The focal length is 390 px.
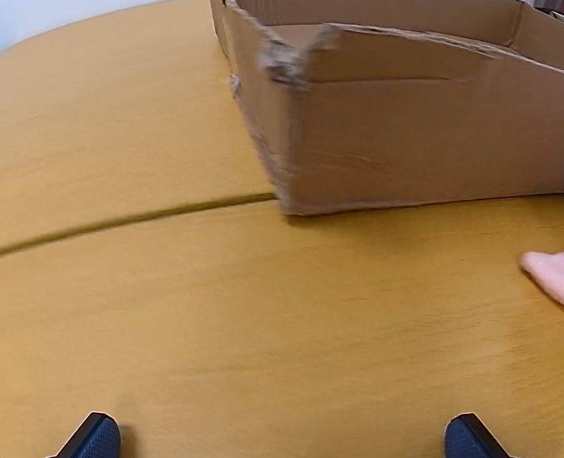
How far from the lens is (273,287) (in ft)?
0.52

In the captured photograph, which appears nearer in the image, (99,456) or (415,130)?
(99,456)

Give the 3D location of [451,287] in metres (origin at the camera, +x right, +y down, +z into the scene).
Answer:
(0.075, 0.023, 0.158)

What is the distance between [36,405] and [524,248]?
0.23 m

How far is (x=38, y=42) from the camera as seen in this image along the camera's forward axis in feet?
2.08

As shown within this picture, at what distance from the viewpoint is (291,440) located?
111mm

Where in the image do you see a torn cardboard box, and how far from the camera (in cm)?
[415,122], 13.4 cm

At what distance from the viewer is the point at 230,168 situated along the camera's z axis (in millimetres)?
218

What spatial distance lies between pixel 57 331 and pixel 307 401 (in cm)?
10.5

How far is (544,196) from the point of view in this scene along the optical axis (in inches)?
8.14

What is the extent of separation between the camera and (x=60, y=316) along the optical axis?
0.14m

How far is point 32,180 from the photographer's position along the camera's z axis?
0.745ft

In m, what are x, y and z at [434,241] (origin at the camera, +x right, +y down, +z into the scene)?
(0.073, 0.004, 0.177)

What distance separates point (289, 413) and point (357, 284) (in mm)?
63

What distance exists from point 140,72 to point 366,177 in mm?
306

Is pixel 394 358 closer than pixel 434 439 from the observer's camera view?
No

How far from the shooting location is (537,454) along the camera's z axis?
0.332 feet

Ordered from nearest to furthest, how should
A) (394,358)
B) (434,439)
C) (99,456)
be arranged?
(99,456)
(434,439)
(394,358)
